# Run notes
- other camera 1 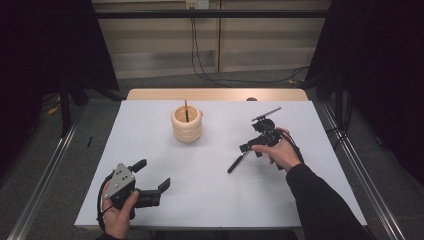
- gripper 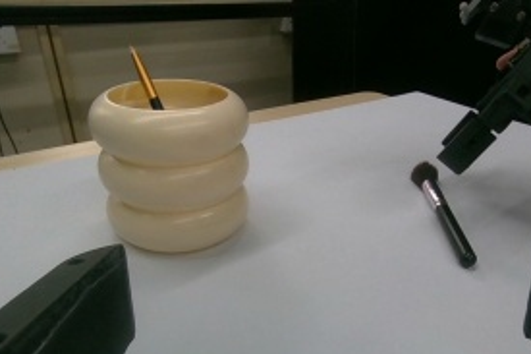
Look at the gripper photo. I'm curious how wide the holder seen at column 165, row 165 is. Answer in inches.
The holder seen at column 165, row 165: about 3.8 inches.

